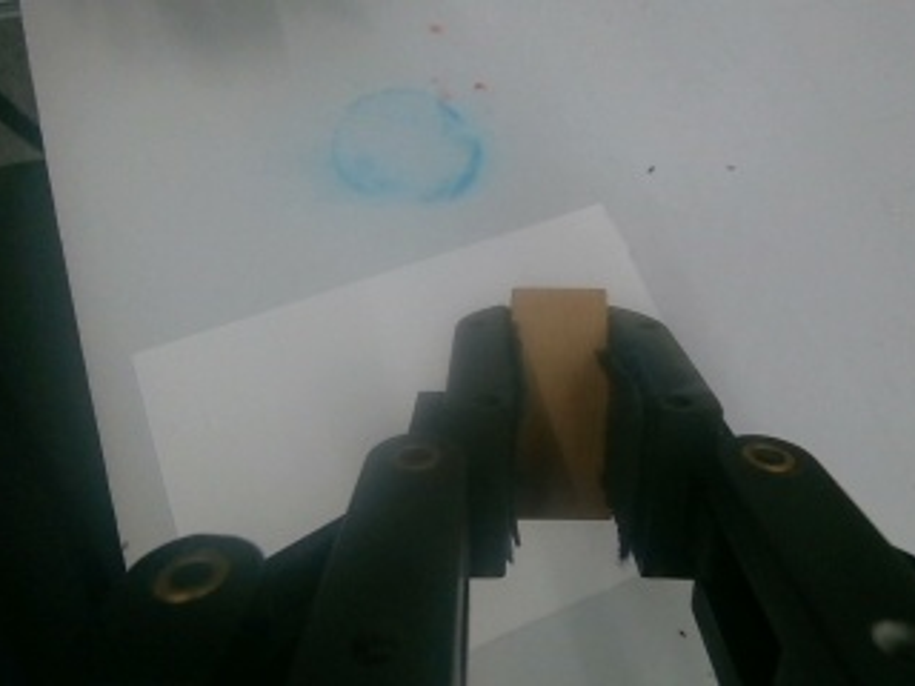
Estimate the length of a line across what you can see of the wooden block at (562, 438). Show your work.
Actual span ~ 3.7 cm
Opposite edges: (558, 288), (565, 520)
Span in pixels = sqrt((565 - 558)**2 + (520 - 288)**2) = 232 px
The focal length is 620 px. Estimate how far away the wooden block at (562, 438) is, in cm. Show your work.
Distance = focal length * actual span / span in pixels = 620 * 3.7 / 232 = 9.9 cm
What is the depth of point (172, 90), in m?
0.20
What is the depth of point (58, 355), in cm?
20.7
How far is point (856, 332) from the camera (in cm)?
20.1
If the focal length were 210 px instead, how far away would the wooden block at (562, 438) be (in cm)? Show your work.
Distance = focal length * actual span / span in pixels = 210 * 3.7 / 232 = 3.3 cm
